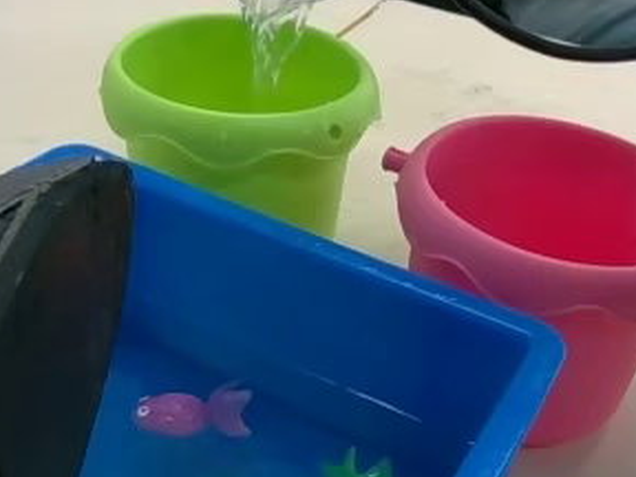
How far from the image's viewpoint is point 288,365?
1.000 feet

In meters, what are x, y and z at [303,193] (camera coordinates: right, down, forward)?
(-0.005, -0.018, 0.346)

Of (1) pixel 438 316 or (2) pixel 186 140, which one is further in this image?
(2) pixel 186 140

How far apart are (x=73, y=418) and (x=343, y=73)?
31.8cm

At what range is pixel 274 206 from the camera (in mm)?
343

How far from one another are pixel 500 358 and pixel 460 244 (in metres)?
0.040

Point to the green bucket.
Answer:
[241, 113]

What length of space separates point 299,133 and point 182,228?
6.0 cm

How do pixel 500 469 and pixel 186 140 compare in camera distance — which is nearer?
pixel 500 469

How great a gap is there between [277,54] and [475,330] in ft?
0.611

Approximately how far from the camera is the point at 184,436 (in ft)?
0.990

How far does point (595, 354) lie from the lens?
0.932ft

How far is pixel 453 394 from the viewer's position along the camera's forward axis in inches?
10.68

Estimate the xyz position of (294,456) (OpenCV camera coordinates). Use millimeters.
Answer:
(-7, 73, 293)

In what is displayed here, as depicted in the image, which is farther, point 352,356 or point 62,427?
point 352,356

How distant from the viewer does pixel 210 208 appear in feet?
0.956

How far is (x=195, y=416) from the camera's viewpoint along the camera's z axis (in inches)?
12.04

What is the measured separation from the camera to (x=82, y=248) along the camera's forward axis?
8.1 centimetres
